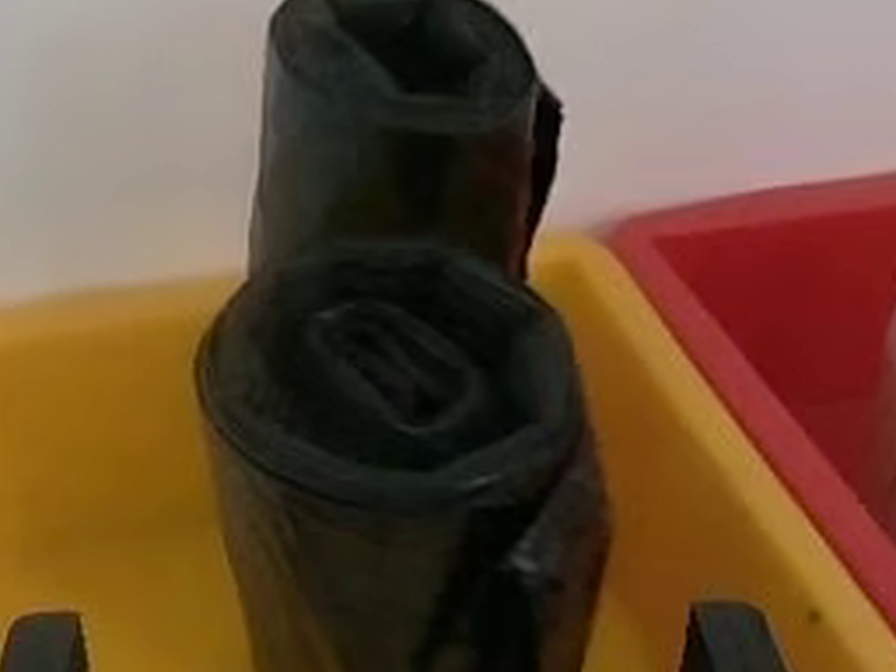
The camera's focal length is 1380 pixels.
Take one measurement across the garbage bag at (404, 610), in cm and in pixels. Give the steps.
Physical span: about 4.3 cm
Opposite edges: (249, 639), (600, 575)
Span in pixels = sqrt((600 - 249)^2 + (639 - 575)^2) = 357 px
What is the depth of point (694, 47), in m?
0.325
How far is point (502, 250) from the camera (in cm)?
22.5
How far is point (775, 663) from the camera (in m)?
0.164
